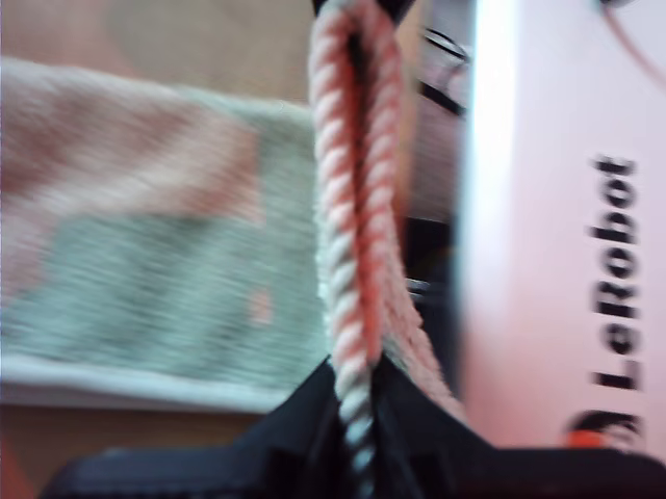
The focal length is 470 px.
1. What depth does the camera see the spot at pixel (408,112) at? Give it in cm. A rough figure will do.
23cm
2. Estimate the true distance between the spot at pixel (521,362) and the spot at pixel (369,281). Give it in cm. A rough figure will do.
14cm
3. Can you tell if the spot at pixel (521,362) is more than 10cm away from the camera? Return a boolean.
true
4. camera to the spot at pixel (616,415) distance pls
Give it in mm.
213mm
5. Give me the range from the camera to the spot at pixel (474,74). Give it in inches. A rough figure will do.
10in
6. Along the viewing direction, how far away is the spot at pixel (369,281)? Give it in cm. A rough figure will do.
10cm
